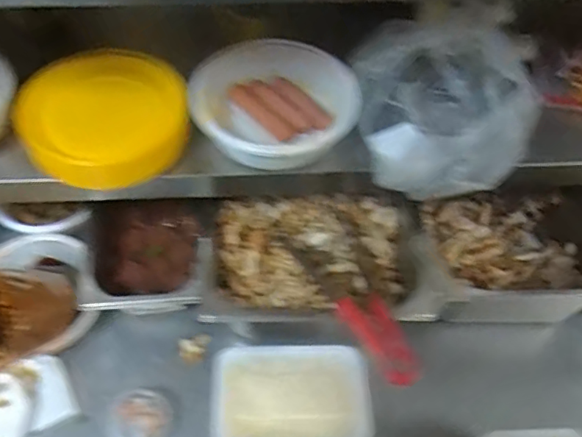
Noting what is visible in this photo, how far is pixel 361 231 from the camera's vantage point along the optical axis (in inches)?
28.47

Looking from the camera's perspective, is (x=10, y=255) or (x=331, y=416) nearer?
(x=331, y=416)

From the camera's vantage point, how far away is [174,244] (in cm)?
77.1

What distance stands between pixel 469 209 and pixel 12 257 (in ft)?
2.144

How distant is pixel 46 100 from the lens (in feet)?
1.875

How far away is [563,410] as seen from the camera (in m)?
0.735

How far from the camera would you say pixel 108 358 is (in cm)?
70.2

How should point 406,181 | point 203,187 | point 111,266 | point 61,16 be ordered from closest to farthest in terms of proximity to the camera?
point 406,181
point 203,187
point 61,16
point 111,266

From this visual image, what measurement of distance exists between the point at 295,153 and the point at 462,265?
0.343 metres

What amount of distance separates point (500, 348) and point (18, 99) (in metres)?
0.695

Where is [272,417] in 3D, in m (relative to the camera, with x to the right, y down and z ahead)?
(-0.020, 0.222, 0.606)

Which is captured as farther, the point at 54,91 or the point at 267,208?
the point at 267,208

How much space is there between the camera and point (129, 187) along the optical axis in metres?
0.565

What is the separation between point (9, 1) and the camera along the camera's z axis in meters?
0.386

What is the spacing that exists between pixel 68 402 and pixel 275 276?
304 mm

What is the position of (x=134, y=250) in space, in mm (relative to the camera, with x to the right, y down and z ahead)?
(-222, 45, 762)

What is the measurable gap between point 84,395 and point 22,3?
0.480m

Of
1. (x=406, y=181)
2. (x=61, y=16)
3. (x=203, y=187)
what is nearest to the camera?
(x=406, y=181)

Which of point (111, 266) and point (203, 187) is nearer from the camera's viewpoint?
point (203, 187)

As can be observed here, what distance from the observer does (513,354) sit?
30.60 inches

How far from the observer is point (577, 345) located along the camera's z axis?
2.532 ft

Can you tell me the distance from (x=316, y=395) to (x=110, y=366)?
0.905 ft

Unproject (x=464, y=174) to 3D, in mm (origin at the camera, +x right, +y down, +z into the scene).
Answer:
(164, -41, 520)
